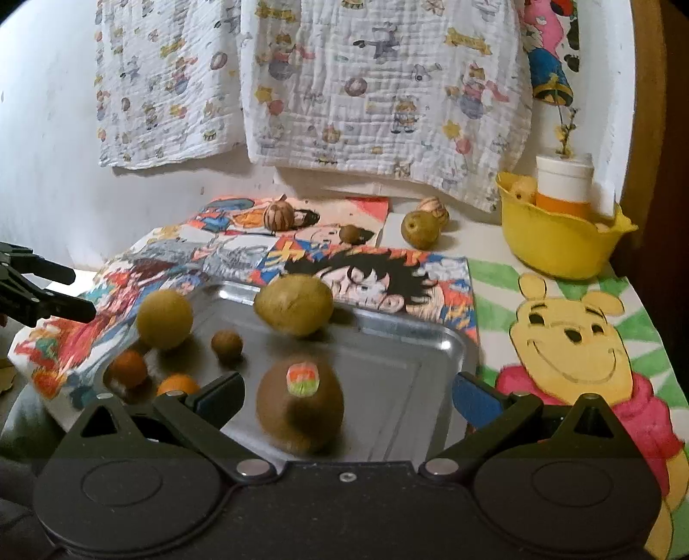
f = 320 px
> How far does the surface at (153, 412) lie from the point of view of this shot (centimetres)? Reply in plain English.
7.4 cm, roughly.
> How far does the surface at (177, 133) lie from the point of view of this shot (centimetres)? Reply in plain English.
55.3 cm, roughly.
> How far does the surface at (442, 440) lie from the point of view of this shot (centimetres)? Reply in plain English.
19.1 cm, roughly.
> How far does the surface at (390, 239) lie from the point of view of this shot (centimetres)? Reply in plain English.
46.8 cm, roughly.
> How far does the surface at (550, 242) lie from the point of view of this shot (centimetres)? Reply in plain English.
32.9 cm, roughly.
